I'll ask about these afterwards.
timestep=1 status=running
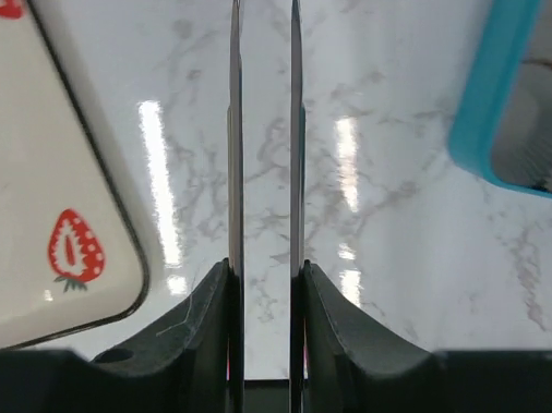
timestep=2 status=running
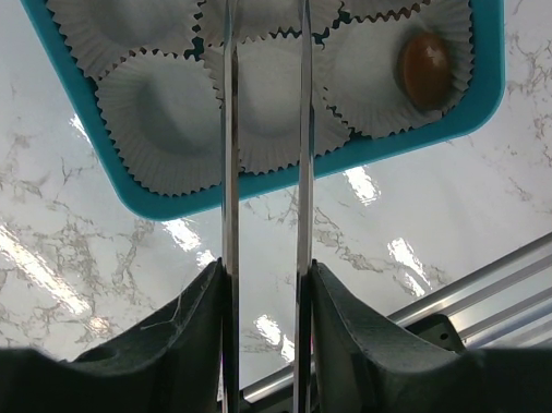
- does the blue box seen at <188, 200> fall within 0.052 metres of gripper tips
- No
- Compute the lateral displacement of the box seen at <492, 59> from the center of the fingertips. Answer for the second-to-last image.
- Right by 0.135 metres
